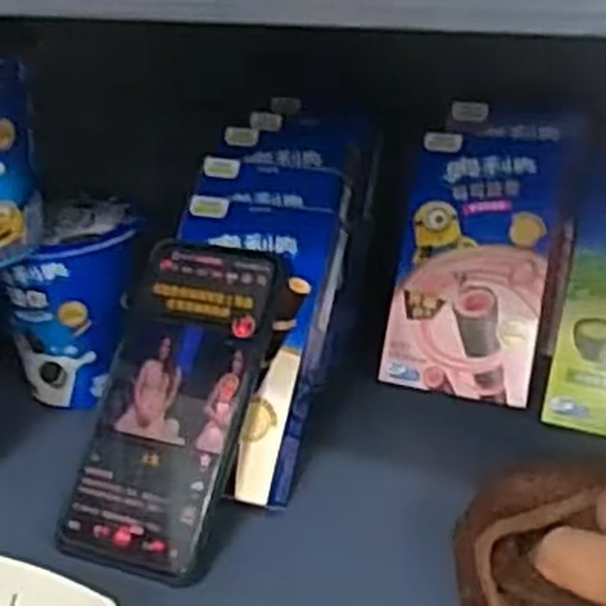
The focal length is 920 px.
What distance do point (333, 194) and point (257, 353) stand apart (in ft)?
0.38

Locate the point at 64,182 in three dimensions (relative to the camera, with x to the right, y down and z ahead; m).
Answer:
(-0.141, -0.072, 0.543)

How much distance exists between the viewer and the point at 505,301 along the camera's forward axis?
51.8 centimetres

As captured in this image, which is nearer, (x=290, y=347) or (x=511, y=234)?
(x=290, y=347)

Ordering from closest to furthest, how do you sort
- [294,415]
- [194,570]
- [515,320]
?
[194,570], [294,415], [515,320]

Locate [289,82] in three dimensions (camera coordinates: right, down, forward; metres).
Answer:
(-0.009, -0.151, 0.624)

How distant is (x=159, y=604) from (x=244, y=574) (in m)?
0.04

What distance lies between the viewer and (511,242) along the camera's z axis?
520 millimetres

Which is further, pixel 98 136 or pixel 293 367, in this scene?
pixel 98 136

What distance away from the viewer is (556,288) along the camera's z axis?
508 mm

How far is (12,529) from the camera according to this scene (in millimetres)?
440

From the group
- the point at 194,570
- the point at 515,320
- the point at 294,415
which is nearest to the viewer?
the point at 194,570

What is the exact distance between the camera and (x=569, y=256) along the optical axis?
0.50 m

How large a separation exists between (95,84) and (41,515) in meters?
0.25

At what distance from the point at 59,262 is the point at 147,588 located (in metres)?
0.19

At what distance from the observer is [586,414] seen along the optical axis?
485 mm

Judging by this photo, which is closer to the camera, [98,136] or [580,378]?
[580,378]

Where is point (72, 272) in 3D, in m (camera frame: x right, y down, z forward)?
(-0.128, -0.017, 0.508)

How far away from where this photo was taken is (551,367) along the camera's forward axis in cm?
49.7

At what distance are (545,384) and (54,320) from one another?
0.899 ft

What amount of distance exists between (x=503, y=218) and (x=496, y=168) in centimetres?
3.0

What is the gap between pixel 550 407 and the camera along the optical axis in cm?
49.3

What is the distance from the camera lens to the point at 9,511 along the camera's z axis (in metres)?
0.46
